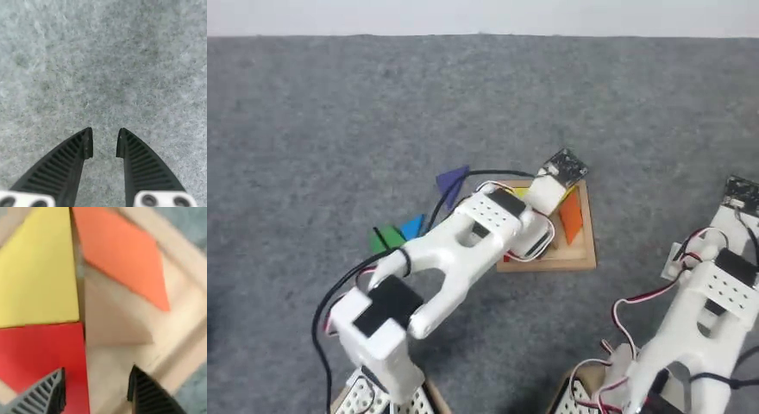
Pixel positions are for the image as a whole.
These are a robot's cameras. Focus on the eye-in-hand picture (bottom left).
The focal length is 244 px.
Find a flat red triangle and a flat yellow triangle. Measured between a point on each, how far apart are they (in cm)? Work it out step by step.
Flat red triangle: at (30, 350), depth: about 12.4 cm
Flat yellow triangle: at (24, 283), depth: about 11.8 cm
Gap across the image: about 3.3 cm
Depth gap = 12.4 - 11.8 = 0.6 cm
Total distance = sqrt(gap across the image^2 + depth gap^2) = sqrt(3.3^2 + 0.6^2) = 3.4 cm
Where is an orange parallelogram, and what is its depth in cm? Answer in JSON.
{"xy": [124, 252], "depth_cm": 11.6}
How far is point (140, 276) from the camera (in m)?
0.119
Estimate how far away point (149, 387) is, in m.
0.106
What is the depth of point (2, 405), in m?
0.141
